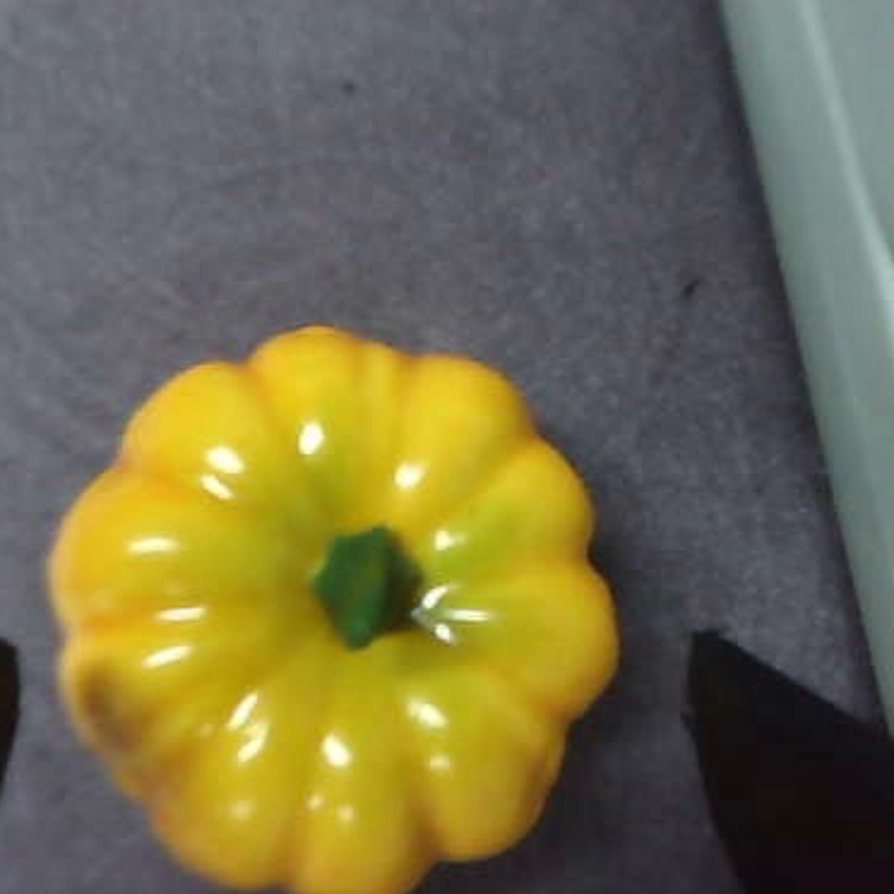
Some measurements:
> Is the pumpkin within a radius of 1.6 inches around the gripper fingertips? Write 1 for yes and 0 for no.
1
